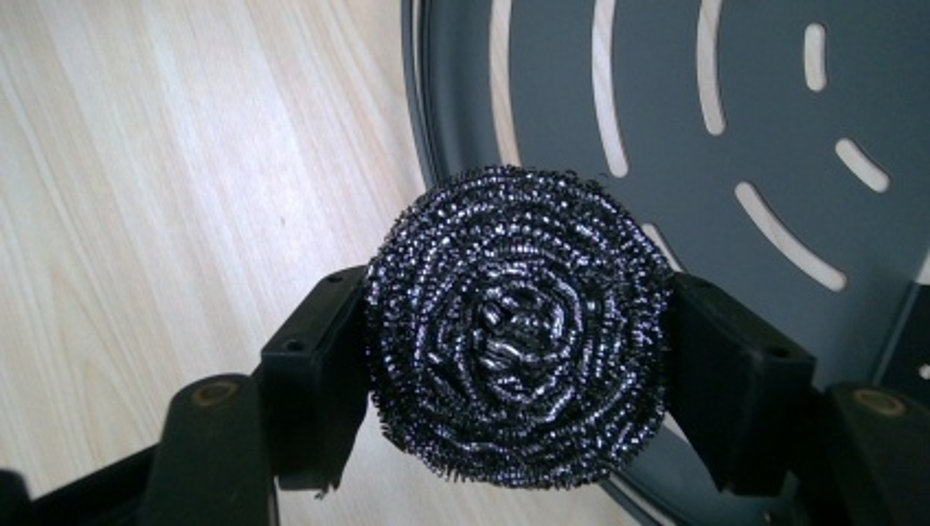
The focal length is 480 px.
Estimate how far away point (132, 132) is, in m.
0.20
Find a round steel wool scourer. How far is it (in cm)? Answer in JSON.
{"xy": [518, 286], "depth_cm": 8.0}
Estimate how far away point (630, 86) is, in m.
0.19
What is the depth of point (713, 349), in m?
0.07
